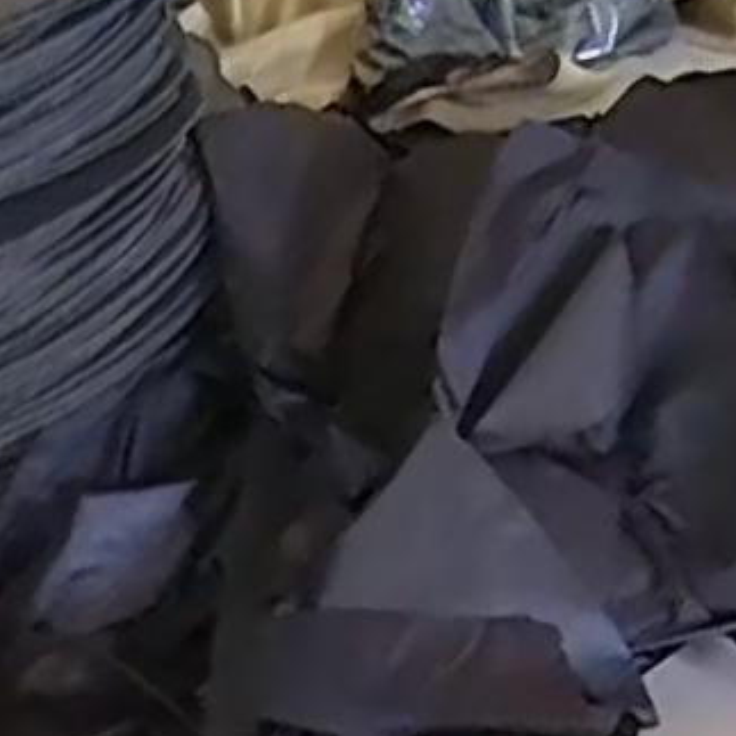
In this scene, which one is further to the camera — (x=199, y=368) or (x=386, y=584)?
(x=199, y=368)

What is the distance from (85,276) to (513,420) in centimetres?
18.9

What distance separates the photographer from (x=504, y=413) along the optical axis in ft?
1.93

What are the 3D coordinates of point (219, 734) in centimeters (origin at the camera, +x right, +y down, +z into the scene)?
(-5.7, 14.2, 53.5)

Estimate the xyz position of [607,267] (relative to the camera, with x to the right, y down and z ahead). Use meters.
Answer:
(0.101, -0.043, 0.605)

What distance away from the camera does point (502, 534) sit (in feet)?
1.81

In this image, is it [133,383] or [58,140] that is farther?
[133,383]

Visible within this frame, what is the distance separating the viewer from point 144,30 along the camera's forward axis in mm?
554

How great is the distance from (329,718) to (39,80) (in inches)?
10.52

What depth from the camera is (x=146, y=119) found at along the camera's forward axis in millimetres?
578

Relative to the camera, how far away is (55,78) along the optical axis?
20.79 inches

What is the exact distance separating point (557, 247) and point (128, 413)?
19.9cm

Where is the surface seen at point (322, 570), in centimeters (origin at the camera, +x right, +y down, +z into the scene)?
(-1.8, 8.1, 55.7)

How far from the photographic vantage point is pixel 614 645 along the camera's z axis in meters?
0.55

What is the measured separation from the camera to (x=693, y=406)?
1.922 feet

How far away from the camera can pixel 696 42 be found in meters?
1.02

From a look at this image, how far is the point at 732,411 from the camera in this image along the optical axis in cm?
57.8

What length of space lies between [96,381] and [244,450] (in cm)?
7.9

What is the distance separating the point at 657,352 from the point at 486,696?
0.538ft

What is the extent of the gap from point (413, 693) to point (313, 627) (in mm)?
47
